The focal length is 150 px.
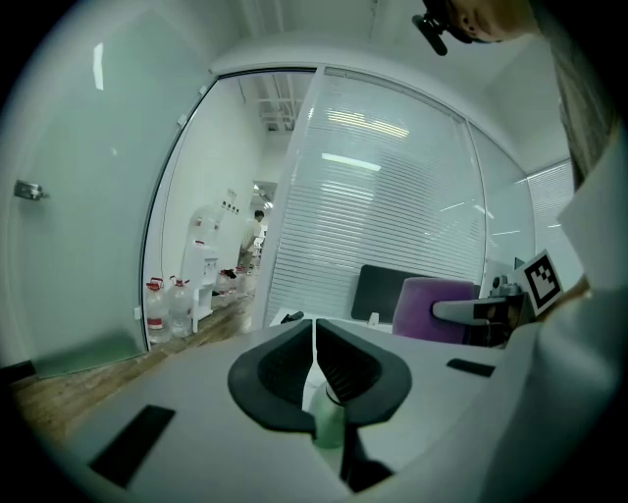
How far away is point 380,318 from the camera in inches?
23.16

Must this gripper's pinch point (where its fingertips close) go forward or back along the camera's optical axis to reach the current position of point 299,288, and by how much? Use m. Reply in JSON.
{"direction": "forward", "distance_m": 0.539}

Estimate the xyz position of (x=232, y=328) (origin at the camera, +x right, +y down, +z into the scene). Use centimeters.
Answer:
(-96.9, 95.1, 152.0)

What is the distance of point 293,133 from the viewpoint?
0.65m

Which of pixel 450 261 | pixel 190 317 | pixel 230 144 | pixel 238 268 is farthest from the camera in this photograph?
pixel 238 268

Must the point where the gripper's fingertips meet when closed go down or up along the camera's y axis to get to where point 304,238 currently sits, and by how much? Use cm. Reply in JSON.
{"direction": "up", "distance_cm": 10.3}

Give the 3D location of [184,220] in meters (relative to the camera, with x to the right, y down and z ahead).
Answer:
(-1.392, -0.312, 1.301)

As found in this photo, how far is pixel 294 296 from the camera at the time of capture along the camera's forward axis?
25.46 inches

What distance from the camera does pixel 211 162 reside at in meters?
1.48

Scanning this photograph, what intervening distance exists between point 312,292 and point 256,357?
610 millimetres

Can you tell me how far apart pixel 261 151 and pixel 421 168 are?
120.23 inches

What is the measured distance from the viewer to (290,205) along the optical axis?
0.67 m

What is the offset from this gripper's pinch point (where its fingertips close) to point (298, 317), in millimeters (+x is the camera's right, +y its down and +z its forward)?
(-61, 201, 408)

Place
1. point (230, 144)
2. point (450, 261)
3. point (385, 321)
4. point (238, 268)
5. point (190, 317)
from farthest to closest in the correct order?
1. point (238, 268)
2. point (230, 144)
3. point (190, 317)
4. point (450, 261)
5. point (385, 321)

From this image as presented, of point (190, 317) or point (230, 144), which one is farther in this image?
point (230, 144)

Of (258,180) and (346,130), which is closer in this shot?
(346,130)

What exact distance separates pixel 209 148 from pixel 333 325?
7.197 ft

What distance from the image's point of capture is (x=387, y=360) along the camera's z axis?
0.174ft

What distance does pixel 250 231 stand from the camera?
2802 mm

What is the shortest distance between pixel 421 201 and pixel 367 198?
0.32 metres

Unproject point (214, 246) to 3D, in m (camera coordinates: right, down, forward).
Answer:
(-1.187, -0.037, 1.592)

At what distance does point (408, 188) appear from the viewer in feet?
2.20

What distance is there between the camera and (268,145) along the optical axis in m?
2.75

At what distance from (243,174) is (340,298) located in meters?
2.63

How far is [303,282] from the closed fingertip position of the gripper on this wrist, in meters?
0.55

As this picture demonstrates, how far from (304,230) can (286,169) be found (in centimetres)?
30.3

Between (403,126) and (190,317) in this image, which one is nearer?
(403,126)
